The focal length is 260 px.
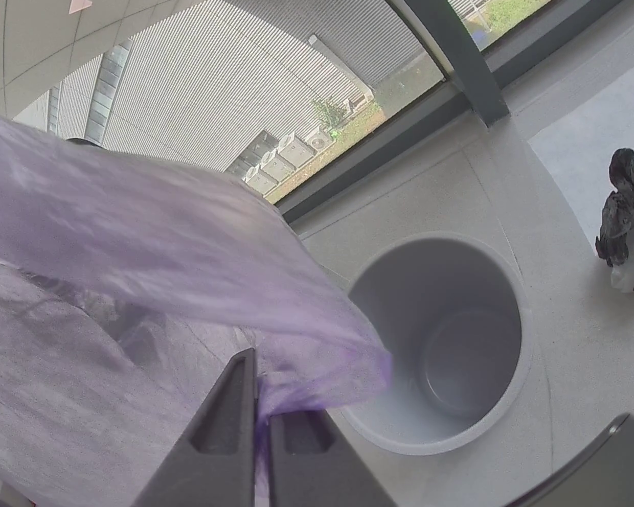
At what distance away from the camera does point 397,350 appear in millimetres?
418

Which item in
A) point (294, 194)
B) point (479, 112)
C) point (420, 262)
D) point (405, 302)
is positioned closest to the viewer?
point (420, 262)

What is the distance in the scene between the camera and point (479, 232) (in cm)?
48.4

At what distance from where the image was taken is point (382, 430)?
25.2cm

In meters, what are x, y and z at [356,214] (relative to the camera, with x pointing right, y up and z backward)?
(0.113, 0.108, -0.760)

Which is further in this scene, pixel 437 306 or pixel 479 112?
pixel 479 112

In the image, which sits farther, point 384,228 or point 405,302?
point 384,228

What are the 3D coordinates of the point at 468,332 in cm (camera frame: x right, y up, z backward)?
(25.5, -13.4, -42.4)

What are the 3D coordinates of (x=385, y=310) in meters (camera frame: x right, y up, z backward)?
(0.100, -0.083, -0.388)

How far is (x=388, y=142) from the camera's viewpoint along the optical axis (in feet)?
2.230

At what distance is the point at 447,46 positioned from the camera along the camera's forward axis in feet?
1.272

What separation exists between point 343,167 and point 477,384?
24.83 inches

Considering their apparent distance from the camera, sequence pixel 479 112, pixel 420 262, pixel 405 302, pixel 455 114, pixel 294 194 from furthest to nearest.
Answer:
1. pixel 294 194
2. pixel 455 114
3. pixel 479 112
4. pixel 405 302
5. pixel 420 262

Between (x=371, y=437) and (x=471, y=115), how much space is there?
2.251 ft

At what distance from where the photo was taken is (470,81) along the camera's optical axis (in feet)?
1.456

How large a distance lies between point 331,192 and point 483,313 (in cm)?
56.5

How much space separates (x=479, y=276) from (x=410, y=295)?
108mm

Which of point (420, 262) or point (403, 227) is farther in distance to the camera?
point (403, 227)

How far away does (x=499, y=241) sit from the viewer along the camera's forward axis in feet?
1.472

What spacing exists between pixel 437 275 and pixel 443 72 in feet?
1.763

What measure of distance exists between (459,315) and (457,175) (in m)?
0.307

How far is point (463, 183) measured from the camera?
21.35 inches

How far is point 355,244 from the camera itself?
71.8 cm
